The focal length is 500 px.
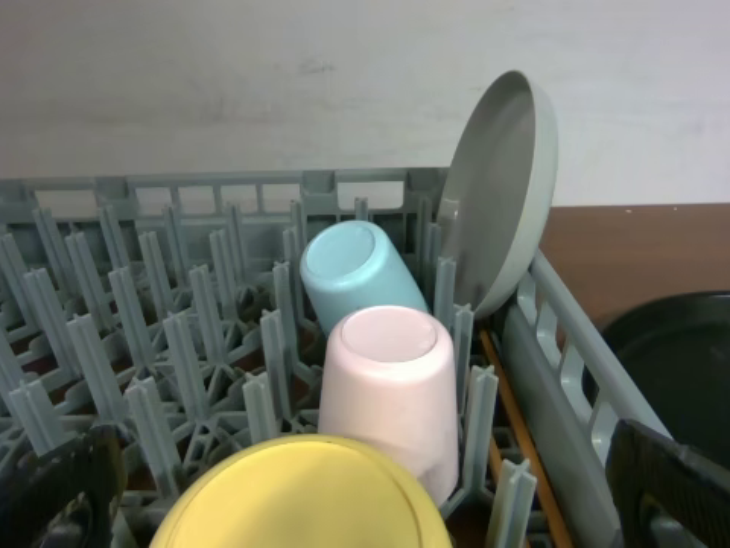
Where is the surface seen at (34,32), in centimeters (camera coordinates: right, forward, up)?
(-35.3, 52.5, 25.7)

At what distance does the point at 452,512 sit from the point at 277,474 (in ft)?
0.423

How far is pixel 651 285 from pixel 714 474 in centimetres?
45.8

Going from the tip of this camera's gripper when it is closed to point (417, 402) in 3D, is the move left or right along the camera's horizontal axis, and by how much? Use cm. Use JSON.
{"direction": "right", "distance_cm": 2.3}

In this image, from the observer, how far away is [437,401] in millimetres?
220

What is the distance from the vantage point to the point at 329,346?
228mm

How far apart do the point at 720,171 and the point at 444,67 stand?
1.243 feet

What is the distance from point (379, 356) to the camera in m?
0.216

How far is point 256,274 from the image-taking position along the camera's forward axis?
18.26 inches

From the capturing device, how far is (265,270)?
0.488 meters

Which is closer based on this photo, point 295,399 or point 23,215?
point 295,399

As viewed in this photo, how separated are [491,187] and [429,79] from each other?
0.215 m

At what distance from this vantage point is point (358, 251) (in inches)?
11.68

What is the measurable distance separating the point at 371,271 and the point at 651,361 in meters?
0.236

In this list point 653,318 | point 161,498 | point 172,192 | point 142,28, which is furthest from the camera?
point 142,28

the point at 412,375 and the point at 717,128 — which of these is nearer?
the point at 412,375

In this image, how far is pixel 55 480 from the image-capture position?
0.249 ft

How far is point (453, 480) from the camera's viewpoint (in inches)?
10.04

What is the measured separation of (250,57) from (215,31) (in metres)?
0.043

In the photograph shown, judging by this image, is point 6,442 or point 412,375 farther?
point 6,442

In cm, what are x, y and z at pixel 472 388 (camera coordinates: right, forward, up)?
(5.1, 23.3, -5.4)

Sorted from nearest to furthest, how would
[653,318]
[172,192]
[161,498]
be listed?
1. [161,498]
2. [653,318]
3. [172,192]

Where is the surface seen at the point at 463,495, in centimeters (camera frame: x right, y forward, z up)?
(5.2, 26.2, -11.8)

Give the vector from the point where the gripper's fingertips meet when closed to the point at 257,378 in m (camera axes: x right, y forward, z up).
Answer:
(-0.049, 0.133, -0.014)

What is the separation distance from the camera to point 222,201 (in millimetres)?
470

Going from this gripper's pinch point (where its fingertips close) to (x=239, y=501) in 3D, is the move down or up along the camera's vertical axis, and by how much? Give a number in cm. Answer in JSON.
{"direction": "down", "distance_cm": 4.3}

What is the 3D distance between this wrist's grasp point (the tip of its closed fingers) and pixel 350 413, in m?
0.126
